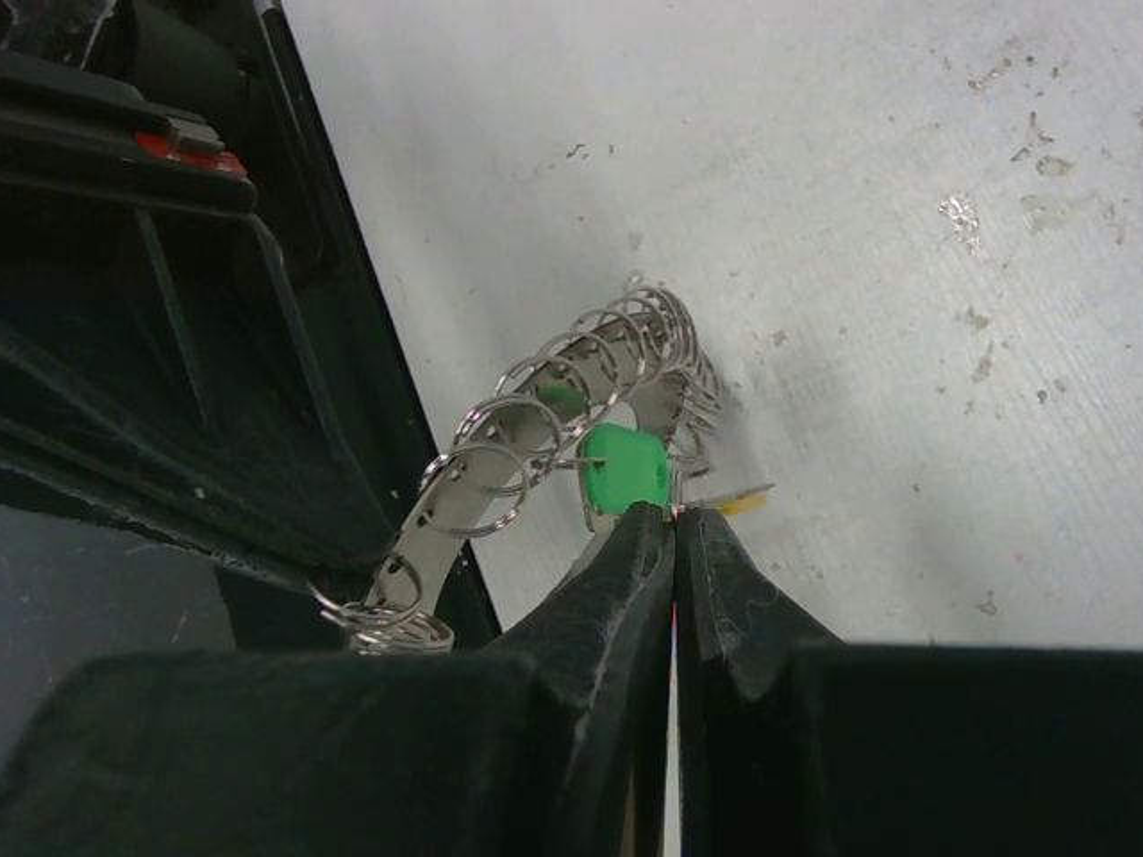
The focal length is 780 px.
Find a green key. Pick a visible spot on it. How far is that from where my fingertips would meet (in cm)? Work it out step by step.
Where the fingertips would meet: at (673, 522), depth: about 14.9 cm
Green key: at (629, 472), depth: about 16.5 cm
Forward = object depth - fingertip depth = 16.5 - 14.9 = 1.6 cm
Right of the fingertips: about -1.0 cm
Down from the fingertips: about -0.9 cm
Straight-line distance = sqrt(forward^2 + right^2 + down^2) = sqrt(1.6^2 + (-1.0)^2 + (-0.9)^2) = 2.1 cm
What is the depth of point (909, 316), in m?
0.268
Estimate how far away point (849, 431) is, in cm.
27.4
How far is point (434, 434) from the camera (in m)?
0.332
